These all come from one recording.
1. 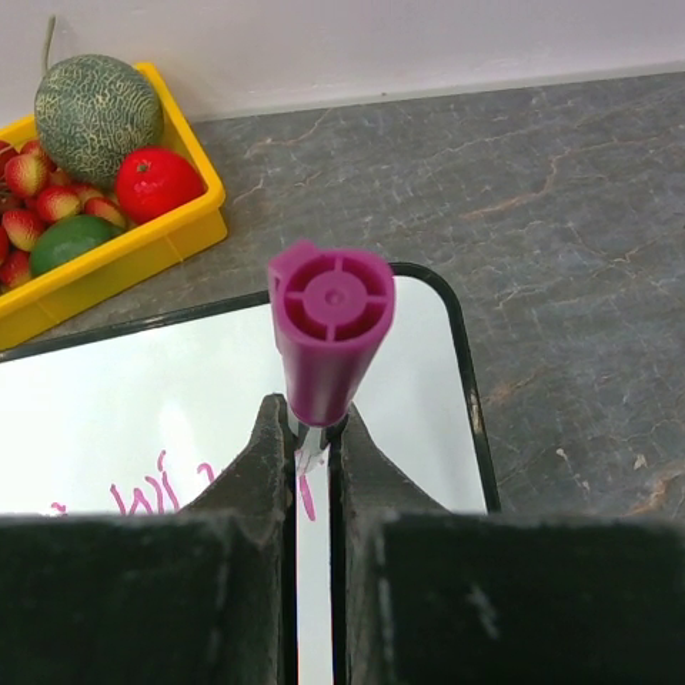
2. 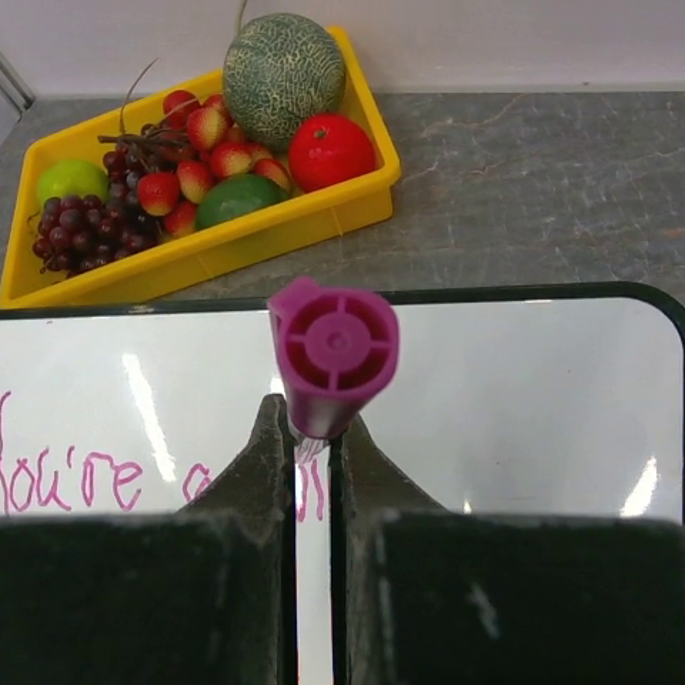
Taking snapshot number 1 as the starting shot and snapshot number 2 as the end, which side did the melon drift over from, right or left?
left
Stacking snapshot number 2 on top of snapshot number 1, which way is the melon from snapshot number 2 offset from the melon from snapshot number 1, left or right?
right
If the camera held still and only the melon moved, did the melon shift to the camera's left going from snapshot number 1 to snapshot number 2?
no
